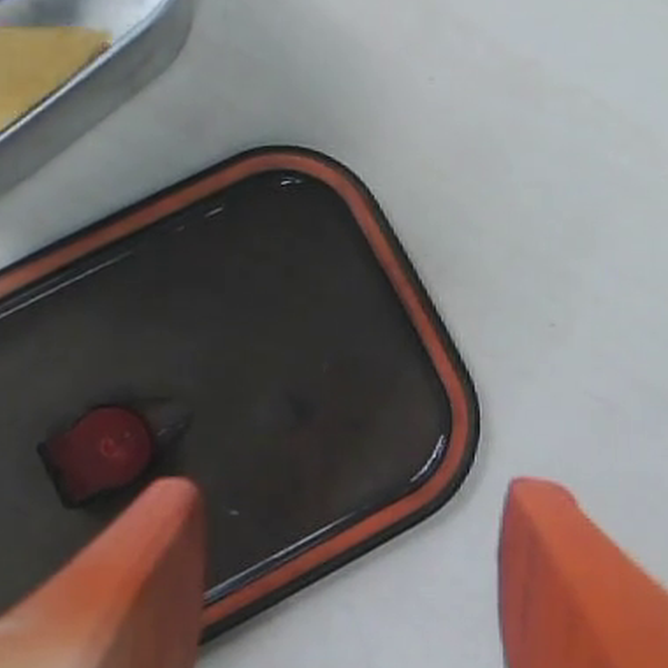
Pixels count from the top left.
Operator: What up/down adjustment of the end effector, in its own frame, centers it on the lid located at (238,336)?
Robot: Down: 2.0 inches.
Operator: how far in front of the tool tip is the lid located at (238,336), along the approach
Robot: 8.1 inches.
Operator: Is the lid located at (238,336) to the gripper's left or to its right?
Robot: Left.
